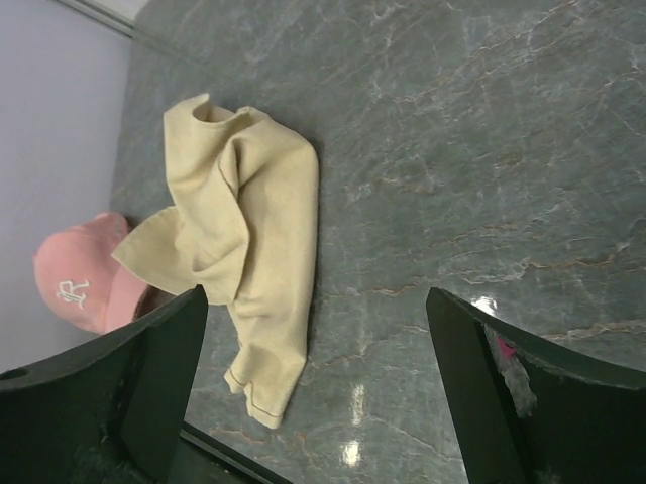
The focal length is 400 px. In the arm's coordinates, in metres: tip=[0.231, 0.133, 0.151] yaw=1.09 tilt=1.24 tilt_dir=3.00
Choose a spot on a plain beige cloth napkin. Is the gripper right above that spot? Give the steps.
Plain beige cloth napkin: pixel (236, 236)
Where the gripper would land: (471, 311)
Offset right in the image: about -0.211 m
Offset up in the image: about 0.080 m
Image right, in the arm's axes = (cos(yaw), sin(yaw)) = (cos(1.09), sin(1.09)) = (0.462, 0.887)
Image up, in the arm's axes = (-sin(yaw), cos(yaw)) = (-0.887, 0.462)
Move = offset right * image right + offset up * image up = -0.211 * (0.462, 0.887) + 0.080 * (-0.887, 0.462) = (-0.168, -0.150) m
Target = tip + move = (0.231, 0.133) + (-0.168, -0.150) = (0.063, -0.017) m
Length of the move = sqrt((-0.168)^2 + (-0.150)^2) = 0.225 m
Lined up (within 0.02 m)? 0.225 >= 0.02, so no
